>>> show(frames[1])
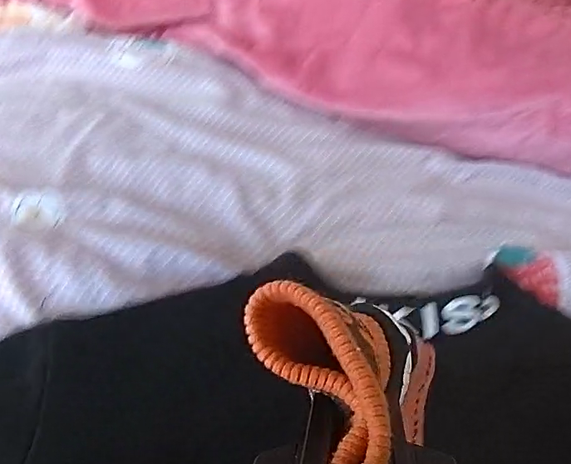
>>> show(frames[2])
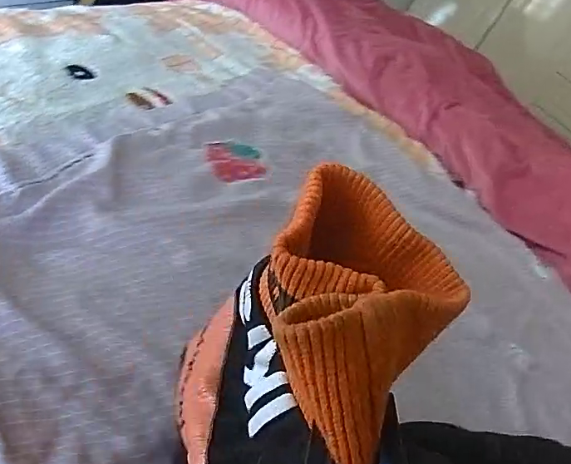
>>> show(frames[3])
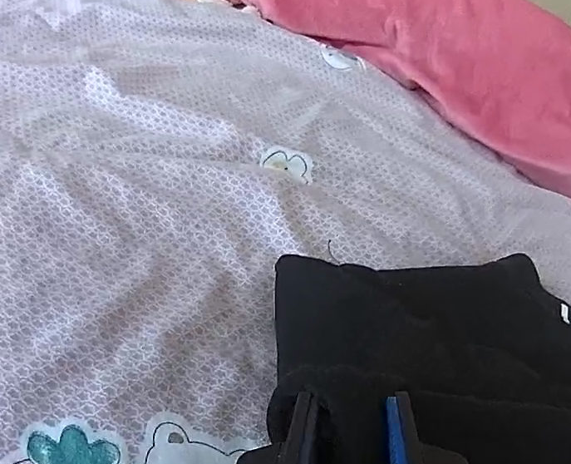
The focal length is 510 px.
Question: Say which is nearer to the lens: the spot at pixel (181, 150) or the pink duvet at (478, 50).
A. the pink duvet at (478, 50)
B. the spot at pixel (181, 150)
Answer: B.

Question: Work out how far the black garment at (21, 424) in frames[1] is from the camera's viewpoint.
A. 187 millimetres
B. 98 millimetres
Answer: A.

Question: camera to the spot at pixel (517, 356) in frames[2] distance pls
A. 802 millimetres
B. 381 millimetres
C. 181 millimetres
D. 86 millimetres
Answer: B.

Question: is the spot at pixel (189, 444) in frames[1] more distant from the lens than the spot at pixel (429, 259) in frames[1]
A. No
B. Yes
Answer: A.

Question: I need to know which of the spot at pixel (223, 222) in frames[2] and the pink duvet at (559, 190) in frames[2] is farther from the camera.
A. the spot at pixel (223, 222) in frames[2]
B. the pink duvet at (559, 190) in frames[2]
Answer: B.

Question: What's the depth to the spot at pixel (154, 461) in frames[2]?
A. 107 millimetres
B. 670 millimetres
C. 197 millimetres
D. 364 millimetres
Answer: C.

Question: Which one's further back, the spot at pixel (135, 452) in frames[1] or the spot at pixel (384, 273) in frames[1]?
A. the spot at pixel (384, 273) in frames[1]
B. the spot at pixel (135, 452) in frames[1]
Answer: A.

